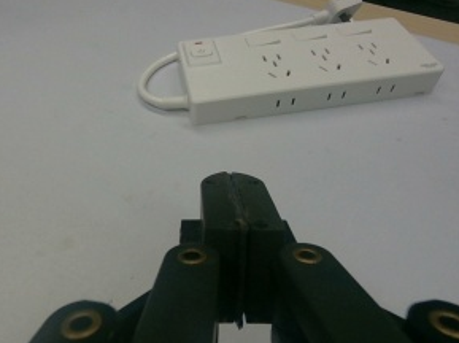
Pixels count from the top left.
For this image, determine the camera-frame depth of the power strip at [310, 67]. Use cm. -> Looks like 28.5 cm.
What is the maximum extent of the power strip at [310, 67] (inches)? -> Roughly 8.3 in.
